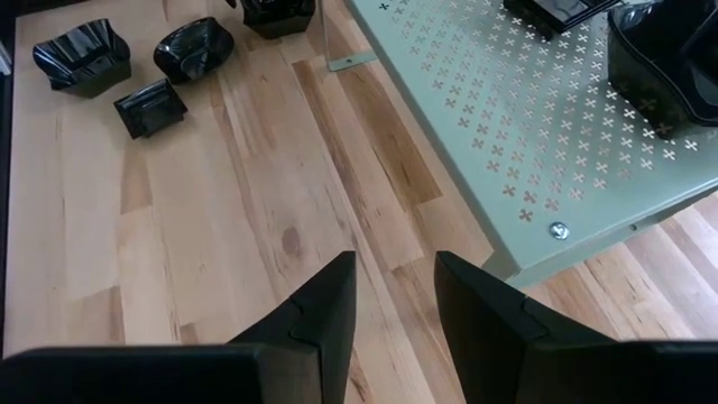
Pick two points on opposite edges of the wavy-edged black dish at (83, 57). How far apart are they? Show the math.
Physical size ~ 8.3 cm
Opposite edges: (71, 30), (98, 93)
Size in the image = sqrt((98 - 71)**2 + (93 - 30)**2) = 69 px
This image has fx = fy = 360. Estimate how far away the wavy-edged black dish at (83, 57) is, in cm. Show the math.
Depth = focal length * physical size / size in the image = 360 * 8.3 / 69 = 43.3 cm
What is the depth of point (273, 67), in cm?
43.9
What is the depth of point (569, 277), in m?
0.323
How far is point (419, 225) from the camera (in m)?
0.347
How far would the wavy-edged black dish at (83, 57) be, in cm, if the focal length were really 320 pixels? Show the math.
Depth = focal length * physical size / size in the image = 320 * 8.3 / 69 = 38.5 cm
